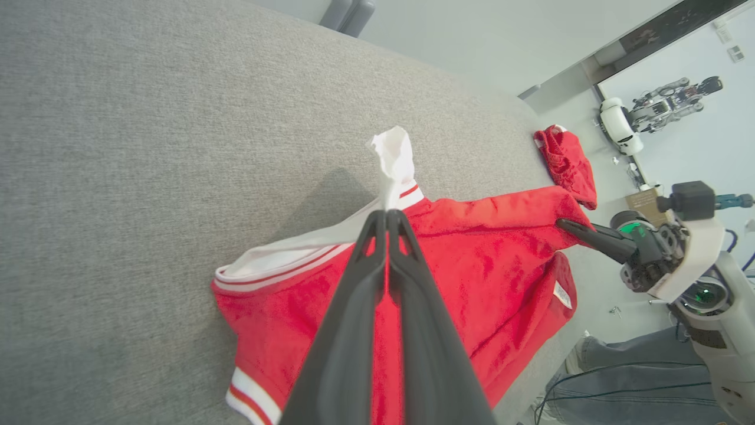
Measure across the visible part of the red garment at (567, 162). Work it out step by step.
True size ≈ 19.1 cm
Edges: (551, 126), (587, 207)
Size in the image = √((587 - 551)² + (207 - 126)²) = 89 px
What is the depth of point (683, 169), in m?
2.528
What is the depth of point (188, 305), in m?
0.156
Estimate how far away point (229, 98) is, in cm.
21.2
